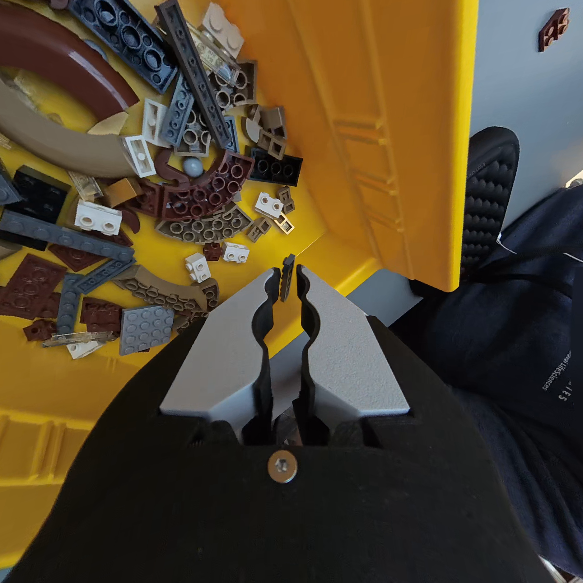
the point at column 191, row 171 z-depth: 127 millimeters
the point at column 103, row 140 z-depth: 98 millimeters
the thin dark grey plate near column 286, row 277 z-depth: 155 millimeters
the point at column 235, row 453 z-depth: 52 millimeters
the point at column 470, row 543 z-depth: 41 millimeters
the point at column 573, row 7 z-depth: 190 millimeters
